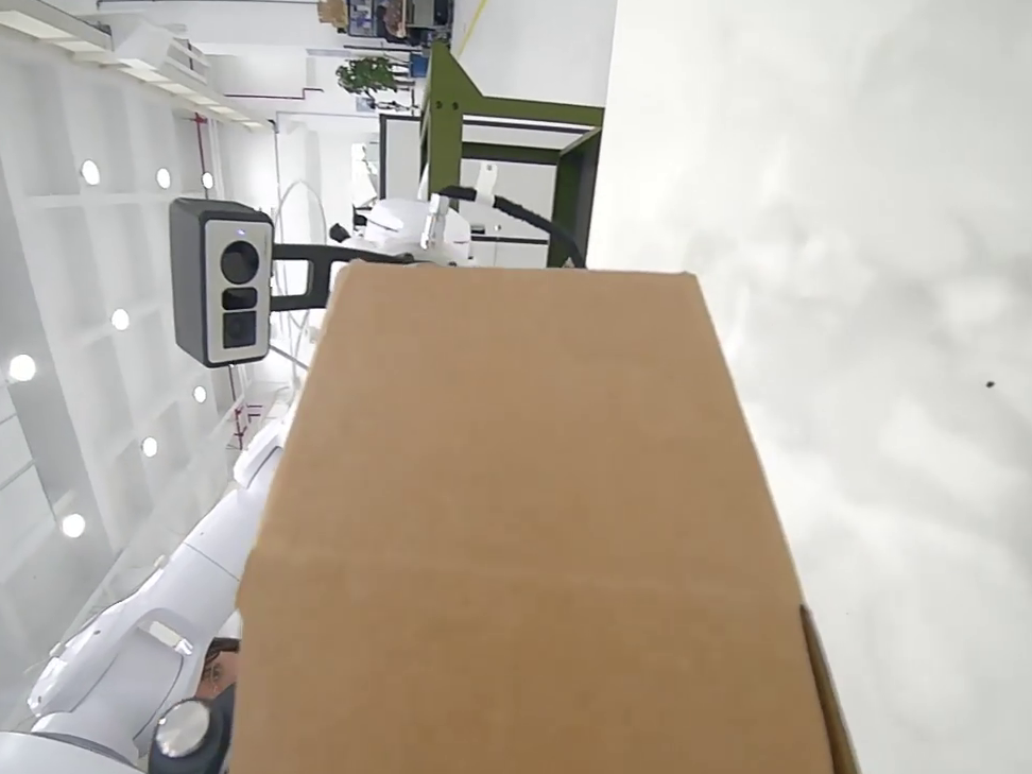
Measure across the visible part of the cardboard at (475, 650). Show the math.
Physical span ≈ 7.2 cm
Opposite edges: (244, 640), (821, 666)
Apparent span = √((821 - 244)² + (666 - 640)²) = 578 px
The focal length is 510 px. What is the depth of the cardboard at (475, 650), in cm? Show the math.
Distance = focal length × physical span / apparent span = 510 × 7.2 / 578 = 6.4 cm
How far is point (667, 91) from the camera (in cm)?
39.9
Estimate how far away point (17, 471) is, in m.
3.727
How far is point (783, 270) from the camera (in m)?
0.296
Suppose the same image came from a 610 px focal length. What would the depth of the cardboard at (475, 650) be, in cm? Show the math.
Distance = focal length × physical span / apparent span = 610 × 7.2 / 578 = 7.6 cm
